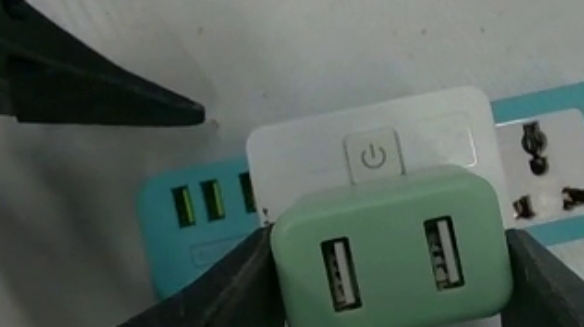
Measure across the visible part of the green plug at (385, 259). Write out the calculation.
Physical size ≈ 4.0 cm
Opposite edges: (279, 281), (503, 235)
Size in the image = sqrt((503 - 279)^2 + (281 - 235)^2) = 229 px
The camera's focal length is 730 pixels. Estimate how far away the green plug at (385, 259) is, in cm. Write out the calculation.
Distance = focal length * physical size / size in the image = 730 * 4.0 / 229 = 12.8 cm
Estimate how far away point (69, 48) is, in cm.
19.4
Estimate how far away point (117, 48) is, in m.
0.255
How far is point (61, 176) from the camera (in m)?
0.256
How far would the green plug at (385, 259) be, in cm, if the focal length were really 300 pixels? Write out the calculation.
Distance = focal length * physical size / size in the image = 300 * 4.0 / 229 = 5.2 cm
